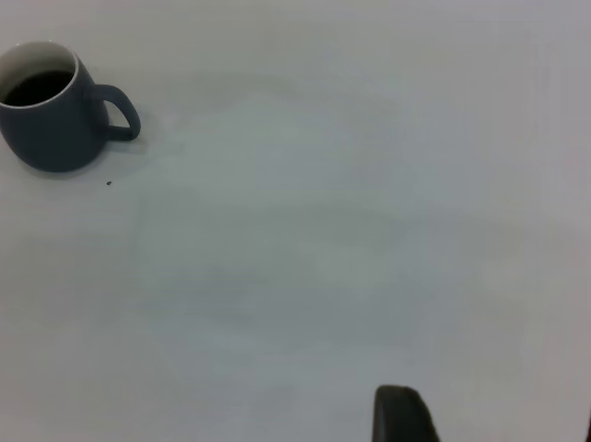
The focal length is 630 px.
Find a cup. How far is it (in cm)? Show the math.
Position in the image: (51, 125)
Endpoints: (1, 133), (93, 82)
Size in the image = √((93 − 1)² + (133 − 82)²) = 105 px
Real size ≈ 9.4 cm
Depth = focal length × real size / size in the image = 630 × 9.4 / 105 = 56.4 cm
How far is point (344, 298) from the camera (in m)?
0.528
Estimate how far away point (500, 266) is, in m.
0.537
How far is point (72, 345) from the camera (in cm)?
51.9
